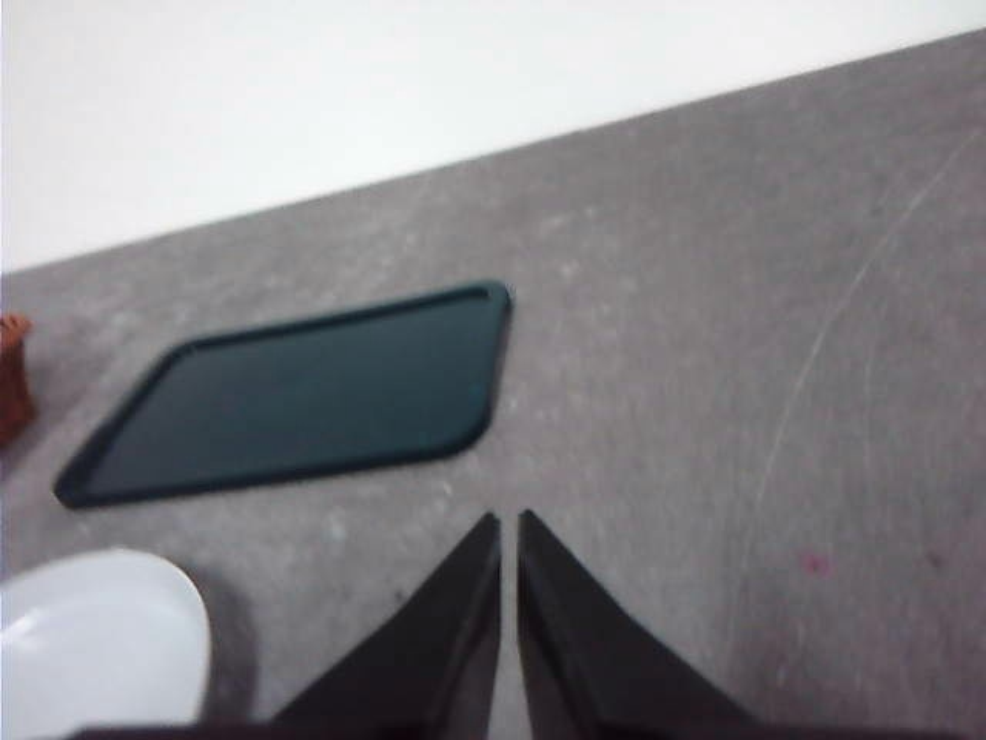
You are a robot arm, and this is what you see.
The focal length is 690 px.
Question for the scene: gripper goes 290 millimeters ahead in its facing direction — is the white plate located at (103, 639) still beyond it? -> no
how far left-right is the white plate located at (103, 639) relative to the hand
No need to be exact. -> left by 0.17 meters
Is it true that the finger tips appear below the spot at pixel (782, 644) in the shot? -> no
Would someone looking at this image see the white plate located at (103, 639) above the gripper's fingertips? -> no
